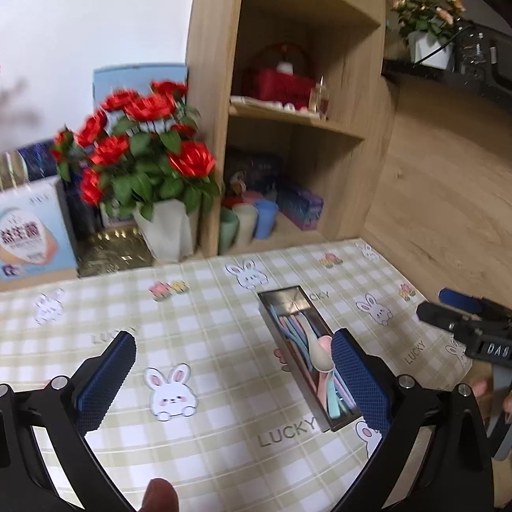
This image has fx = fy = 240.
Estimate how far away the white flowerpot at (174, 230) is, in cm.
57.3
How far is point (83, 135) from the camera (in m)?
0.323
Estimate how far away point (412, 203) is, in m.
0.549
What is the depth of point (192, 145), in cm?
38.2
